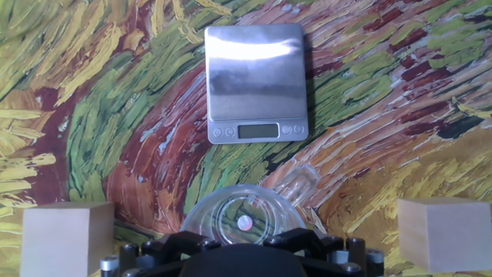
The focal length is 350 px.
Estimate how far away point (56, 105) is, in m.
0.371
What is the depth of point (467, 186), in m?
0.370
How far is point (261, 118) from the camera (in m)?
0.363
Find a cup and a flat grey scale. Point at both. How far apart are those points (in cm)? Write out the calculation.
Cup: pixel (244, 218), depth ≈ 35.8 cm
Flat grey scale: pixel (256, 81), depth ≈ 36.6 cm
Gap in the image plane ≈ 14.3 cm
Depth gap = 36.6 − 35.8 = 0.8 cm
Straight-line distance = √(gap in the image plane² + depth gap²) = √(14.3² + 0.8²) = 14.3 cm
